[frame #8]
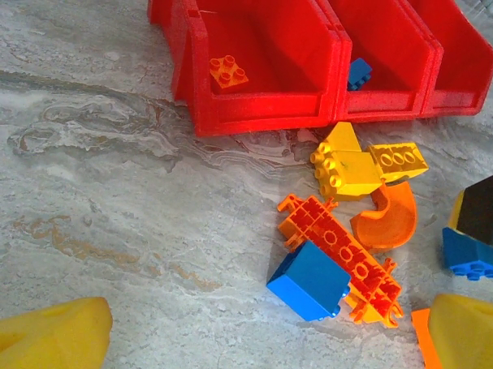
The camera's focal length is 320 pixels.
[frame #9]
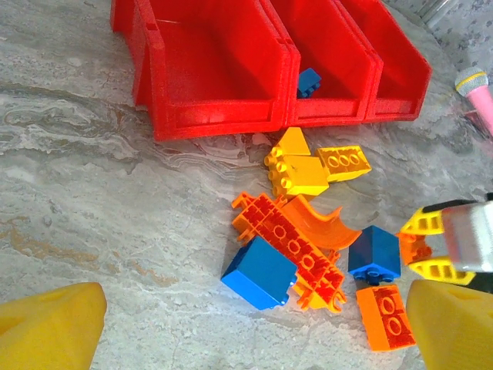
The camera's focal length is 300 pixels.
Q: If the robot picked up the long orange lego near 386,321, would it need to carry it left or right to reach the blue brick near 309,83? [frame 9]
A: left
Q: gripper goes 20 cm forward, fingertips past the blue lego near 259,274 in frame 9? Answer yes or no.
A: Yes.
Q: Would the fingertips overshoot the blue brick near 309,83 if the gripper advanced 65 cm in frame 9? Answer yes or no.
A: Yes.
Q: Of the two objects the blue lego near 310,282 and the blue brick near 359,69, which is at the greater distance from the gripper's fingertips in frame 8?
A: blue brick
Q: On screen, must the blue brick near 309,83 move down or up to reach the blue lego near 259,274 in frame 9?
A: down
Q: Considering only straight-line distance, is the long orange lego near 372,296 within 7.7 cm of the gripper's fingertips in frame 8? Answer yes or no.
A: No.
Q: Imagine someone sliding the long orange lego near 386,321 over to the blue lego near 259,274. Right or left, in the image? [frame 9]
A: left
